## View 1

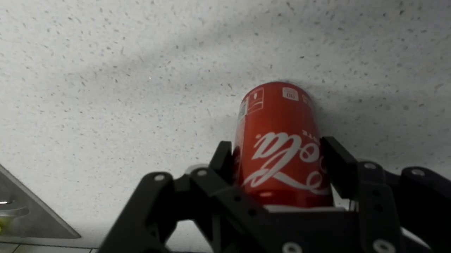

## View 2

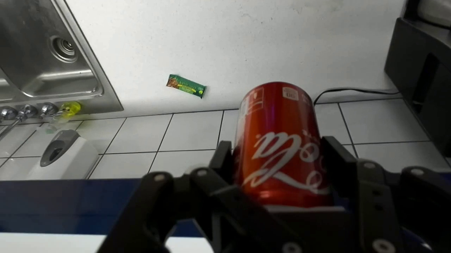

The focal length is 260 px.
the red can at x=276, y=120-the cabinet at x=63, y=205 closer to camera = The red can.
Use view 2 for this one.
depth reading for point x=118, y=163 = 84.3 centimetres.
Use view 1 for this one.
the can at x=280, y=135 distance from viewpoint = 14.4 centimetres.
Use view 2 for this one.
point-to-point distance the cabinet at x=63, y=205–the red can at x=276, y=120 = 29.0 centimetres.
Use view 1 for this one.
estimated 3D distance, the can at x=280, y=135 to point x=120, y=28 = 13.9 centimetres.
